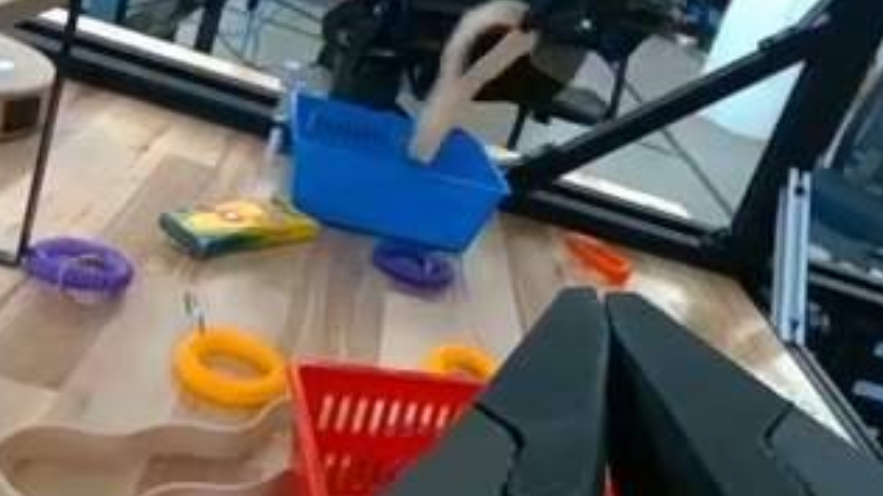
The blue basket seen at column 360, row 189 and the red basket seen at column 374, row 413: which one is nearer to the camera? red basket
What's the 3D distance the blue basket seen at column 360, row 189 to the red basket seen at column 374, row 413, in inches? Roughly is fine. 11
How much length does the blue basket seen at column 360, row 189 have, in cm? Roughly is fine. 14
